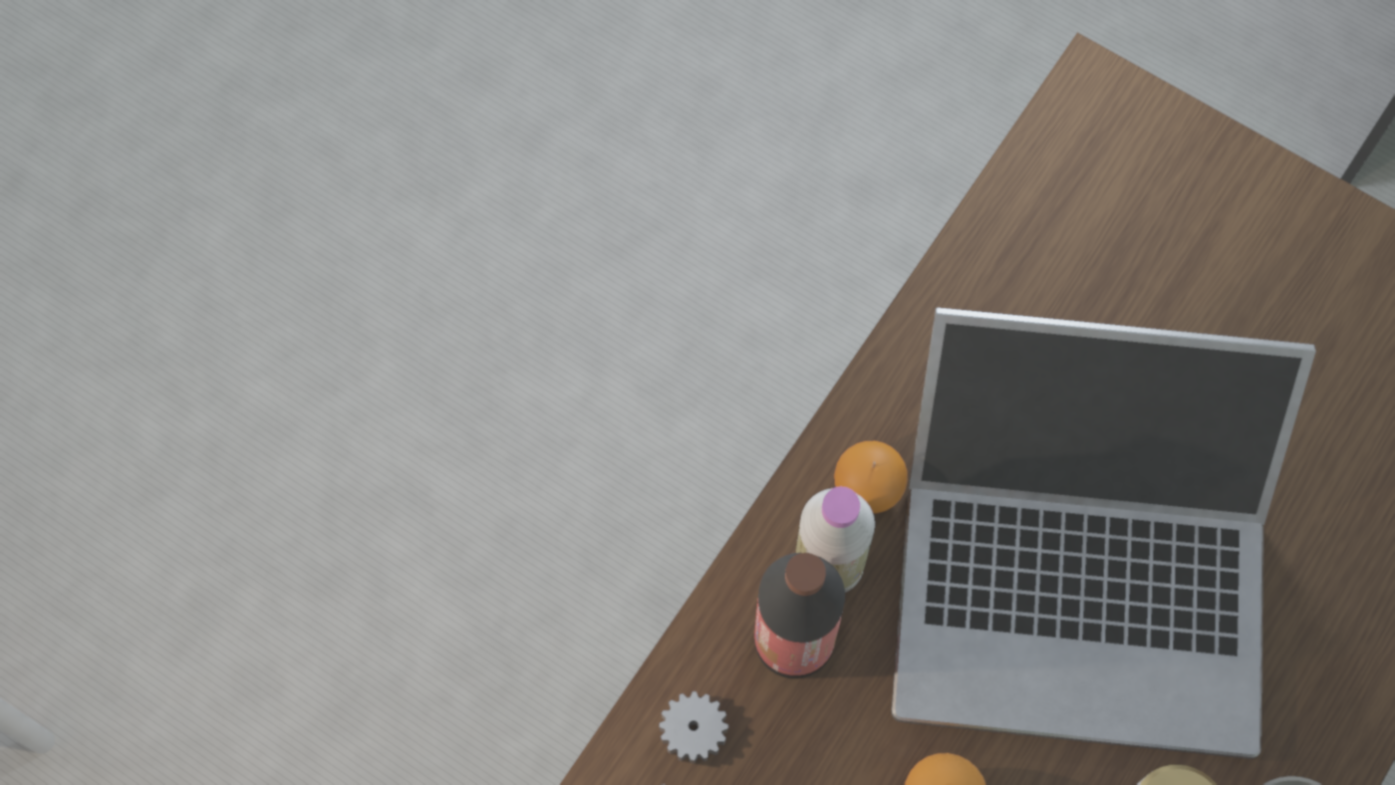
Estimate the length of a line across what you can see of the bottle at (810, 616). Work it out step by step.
True span ~ 6.4 cm
Endpoints: (757, 611), (839, 620)
Span in the image = sqrt((839 - 757)**2 + (620 - 611)**2) = 82 px
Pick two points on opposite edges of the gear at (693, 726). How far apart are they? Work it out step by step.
True span ~ 5.7 cm
Endpoints: (693, 692), (693, 762)
Span in the image = 762 - 692 = 70 px
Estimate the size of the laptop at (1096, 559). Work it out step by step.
True span ~ 34.6 cm
Endpoints: (1078, 740), (1121, 325)
Span in the image = sqrt((1121 - 1078)**2 + (740 - 325)**2) = 417 px
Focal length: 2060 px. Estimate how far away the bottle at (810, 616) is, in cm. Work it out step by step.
Depth = focal length * true span / span in the image = 2060 * 6.4 / 82 = 160.8 cm
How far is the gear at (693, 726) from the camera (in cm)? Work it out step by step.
Depth = focal length * true span / span in the image = 2060 * 5.7 / 70 = 167.7 cm
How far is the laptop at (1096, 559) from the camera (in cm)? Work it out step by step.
Depth = focal length * true span / span in the image = 2060 * 34.6 / 417 = 170.9 cm
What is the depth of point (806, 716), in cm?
172.6
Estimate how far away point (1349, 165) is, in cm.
256.4
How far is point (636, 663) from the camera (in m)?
2.40
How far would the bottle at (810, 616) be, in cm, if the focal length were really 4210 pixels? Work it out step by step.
Depth = focal length * true span / span in the image = 4210 * 6.4 / 82 = 328.6 cm
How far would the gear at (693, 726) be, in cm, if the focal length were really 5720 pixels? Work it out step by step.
Depth = focal length * true span / span in the image = 5720 * 5.7 / 70 = 465.8 cm
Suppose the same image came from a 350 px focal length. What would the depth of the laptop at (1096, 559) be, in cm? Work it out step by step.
Depth = focal length * true span / span in the image = 350 * 34.6 / 417 = 29.0 cm
